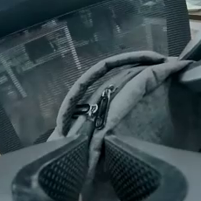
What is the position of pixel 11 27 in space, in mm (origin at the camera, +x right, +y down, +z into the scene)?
(-161, -124, 182)

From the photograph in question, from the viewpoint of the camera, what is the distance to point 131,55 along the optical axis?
139 millimetres

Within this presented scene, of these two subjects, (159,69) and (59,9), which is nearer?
(159,69)

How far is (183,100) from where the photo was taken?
0.459ft

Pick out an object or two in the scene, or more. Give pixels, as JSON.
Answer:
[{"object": "mesh backrest", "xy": [33, 79]}]

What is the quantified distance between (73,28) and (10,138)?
0.941 feet

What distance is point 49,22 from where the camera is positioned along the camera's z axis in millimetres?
211

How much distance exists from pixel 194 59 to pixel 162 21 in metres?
0.156

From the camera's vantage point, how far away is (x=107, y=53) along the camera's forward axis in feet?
0.848

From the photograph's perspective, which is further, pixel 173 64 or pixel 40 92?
pixel 40 92

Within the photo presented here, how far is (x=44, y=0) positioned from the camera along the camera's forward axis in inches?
6.64

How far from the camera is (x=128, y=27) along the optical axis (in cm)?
23.8

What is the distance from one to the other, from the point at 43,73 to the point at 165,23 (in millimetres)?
281

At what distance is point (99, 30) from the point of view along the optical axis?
0.234 m

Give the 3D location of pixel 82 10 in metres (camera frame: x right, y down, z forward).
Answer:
(-0.033, -0.166, 0.206)

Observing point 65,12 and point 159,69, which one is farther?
point 65,12

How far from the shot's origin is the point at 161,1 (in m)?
0.208
